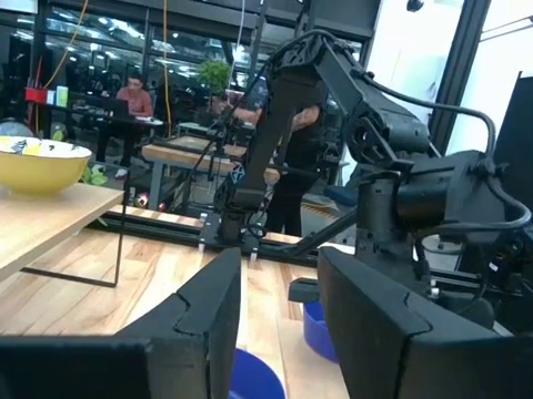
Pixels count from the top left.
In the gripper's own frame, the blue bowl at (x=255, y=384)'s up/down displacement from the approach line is 24.2 centimeters down.
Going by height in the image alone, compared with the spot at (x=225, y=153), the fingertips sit lower.
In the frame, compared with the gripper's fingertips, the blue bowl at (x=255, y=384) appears lower.
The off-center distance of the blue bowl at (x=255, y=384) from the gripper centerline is 0.5 centimeters left.
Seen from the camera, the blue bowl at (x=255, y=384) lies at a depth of 36.4 centimeters.
